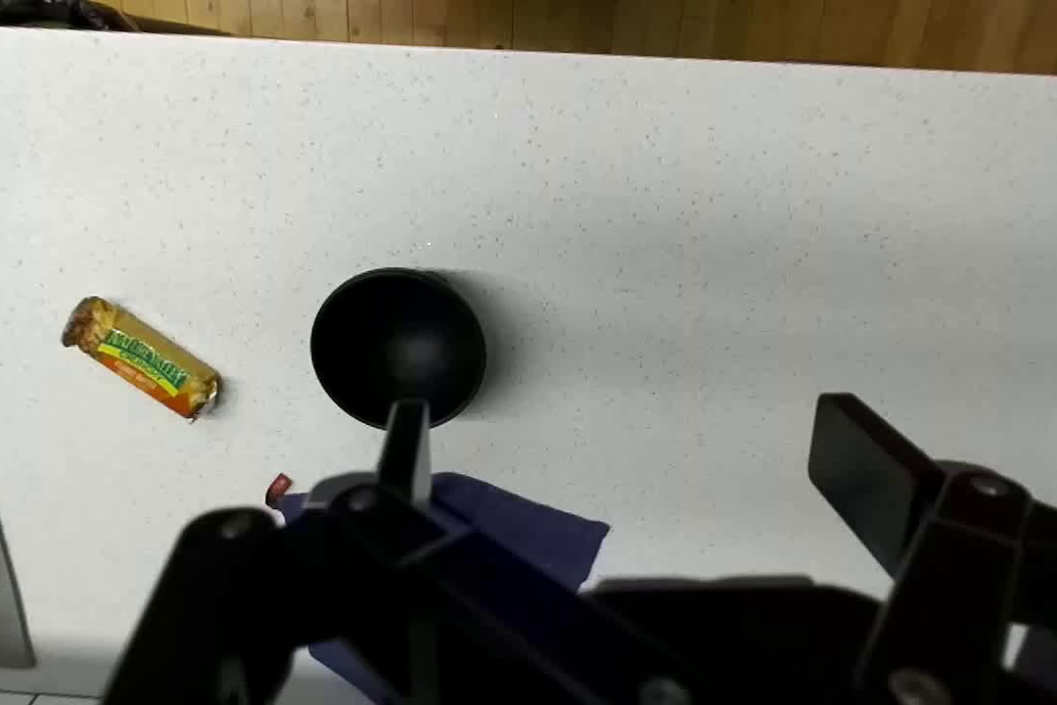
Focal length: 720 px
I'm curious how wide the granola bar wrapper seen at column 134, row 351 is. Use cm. Around 4.3 cm, I'd say.
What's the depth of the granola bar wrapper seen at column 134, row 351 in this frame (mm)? That's 548 mm.
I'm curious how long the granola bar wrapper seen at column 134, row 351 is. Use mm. Best guess, 121 mm.
